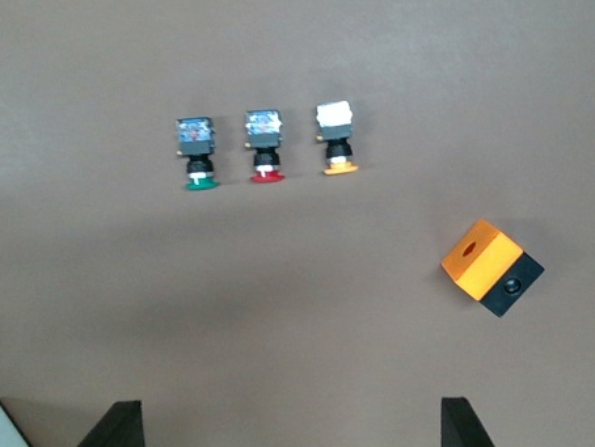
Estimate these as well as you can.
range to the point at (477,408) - 25.0 in
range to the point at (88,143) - 23.3 in
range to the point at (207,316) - 24.8 in
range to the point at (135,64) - 22.5 in
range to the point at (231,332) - 24.9 in
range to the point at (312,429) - 25.8 in
